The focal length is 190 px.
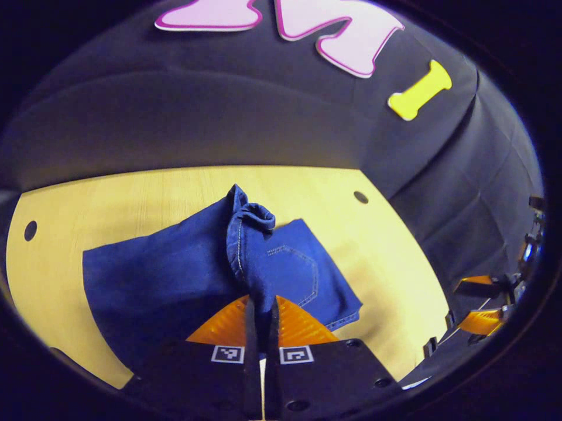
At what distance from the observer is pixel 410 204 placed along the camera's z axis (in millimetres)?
685

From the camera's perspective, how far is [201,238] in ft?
0.65

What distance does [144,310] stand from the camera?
0.12 m

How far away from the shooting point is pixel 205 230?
20.1cm

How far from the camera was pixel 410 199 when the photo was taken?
2.231ft

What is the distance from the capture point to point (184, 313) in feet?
0.44

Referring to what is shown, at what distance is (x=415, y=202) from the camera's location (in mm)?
664

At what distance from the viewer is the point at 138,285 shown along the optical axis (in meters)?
0.13

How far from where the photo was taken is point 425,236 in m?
0.65
